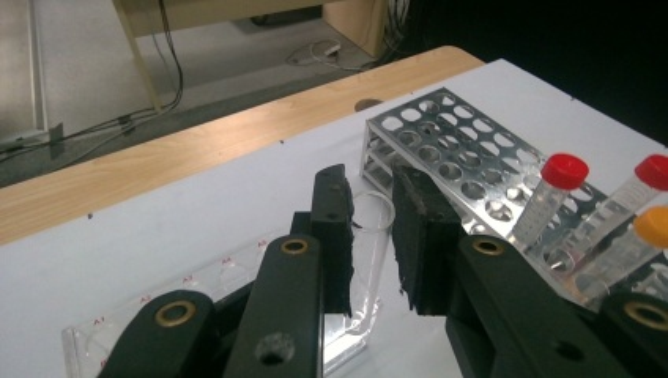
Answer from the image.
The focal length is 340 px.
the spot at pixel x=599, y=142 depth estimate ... 0.42 metres
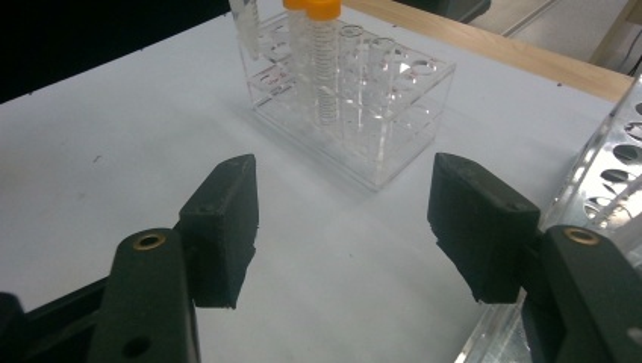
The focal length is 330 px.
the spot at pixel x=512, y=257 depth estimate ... 0.07 metres
